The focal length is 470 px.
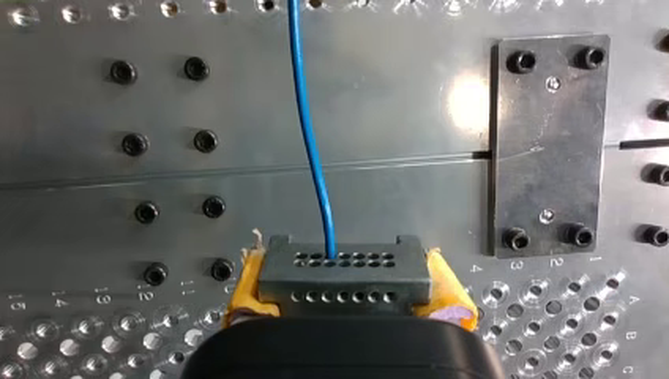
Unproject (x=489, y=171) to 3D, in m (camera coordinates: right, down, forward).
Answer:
(0.072, -0.015, 0.223)

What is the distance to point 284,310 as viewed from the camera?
11.2 cm

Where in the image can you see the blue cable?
(311, 142)

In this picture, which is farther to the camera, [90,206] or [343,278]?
[90,206]

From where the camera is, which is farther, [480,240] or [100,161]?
[480,240]

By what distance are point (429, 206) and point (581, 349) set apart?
0.376ft

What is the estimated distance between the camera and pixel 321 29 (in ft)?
0.667

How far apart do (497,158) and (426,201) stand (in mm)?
37

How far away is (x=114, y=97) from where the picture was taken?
0.205 m

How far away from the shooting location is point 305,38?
0.668ft

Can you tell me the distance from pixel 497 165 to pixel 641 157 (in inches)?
2.78

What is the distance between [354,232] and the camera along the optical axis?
0.226 meters

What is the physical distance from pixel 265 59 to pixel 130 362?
6.31 inches

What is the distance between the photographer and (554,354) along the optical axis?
0.816 feet

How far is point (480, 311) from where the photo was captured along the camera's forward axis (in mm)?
241

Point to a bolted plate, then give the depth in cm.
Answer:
[548,146], 21.7 cm

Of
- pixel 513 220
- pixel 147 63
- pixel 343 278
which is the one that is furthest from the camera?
pixel 513 220

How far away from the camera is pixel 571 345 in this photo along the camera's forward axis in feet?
0.813

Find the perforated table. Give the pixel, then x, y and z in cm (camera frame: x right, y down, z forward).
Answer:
(78,196), at (-11.6, -0.3, 21.4)

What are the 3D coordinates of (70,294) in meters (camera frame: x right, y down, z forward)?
(-0.125, 0.043, 0.225)
